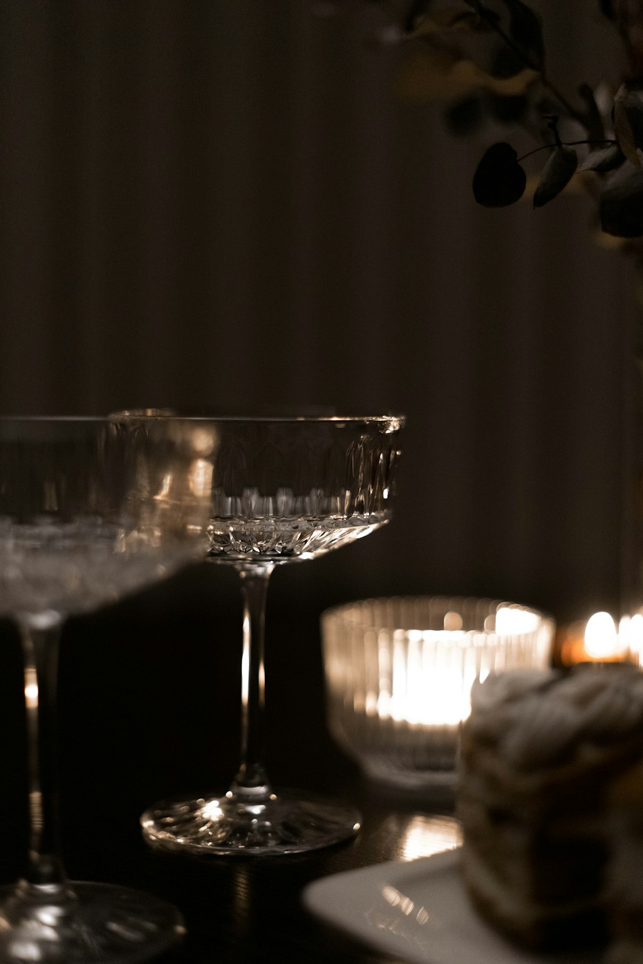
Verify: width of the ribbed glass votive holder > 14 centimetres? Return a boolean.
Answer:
false
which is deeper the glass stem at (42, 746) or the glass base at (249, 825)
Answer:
glass base
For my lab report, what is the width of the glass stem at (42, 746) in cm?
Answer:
0.9
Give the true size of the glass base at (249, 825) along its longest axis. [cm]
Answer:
7.7
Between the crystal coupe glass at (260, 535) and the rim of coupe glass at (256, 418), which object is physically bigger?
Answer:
crystal coupe glass
